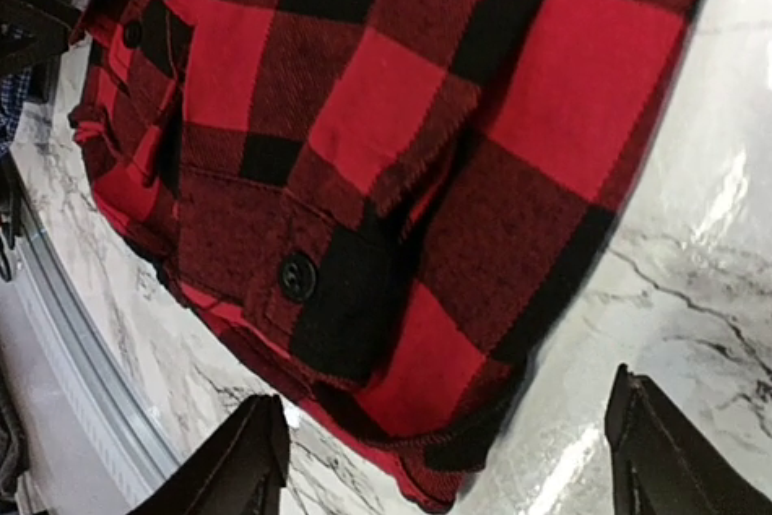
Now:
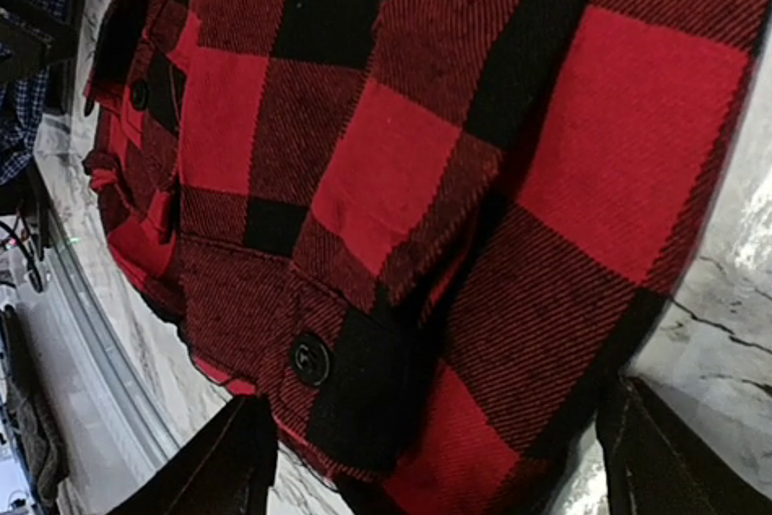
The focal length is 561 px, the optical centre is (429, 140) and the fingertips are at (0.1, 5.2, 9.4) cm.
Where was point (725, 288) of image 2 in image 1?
[683, 262]
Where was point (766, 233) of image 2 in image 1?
[716, 216]
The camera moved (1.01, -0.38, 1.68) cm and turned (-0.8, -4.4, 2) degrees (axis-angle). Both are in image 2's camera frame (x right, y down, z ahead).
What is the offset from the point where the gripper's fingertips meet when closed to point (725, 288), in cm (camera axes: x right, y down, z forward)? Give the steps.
Match in image 1: (683, 262)
Lens distortion: too large to triangulate
Estimated depth ≈ 8.3 cm
Right of the camera ≈ 5.0 cm
Down from the camera ≈ 2.5 cm
Offset = (right, down, depth) - fingertips = (5.0, 2.5, 8.3) - (0.1, 5.2, 9.4) = (4.9, -2.7, -1.1) cm
Would the fingertips close on that exact spot? no
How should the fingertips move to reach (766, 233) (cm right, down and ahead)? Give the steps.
Match in image 1: (716, 216)
Lens distortion: too large to triangulate
Estimated depth ≈ 7.9 cm
Right of the camera ≈ 5.5 cm
Down from the camera ≈ 1.5 cm
Offset = (right, down, depth) - fingertips = (5.5, 1.5, 7.9) - (0.1, 5.2, 9.4) = (5.4, -3.7, -1.5) cm
Would the fingertips close on that exact spot? no
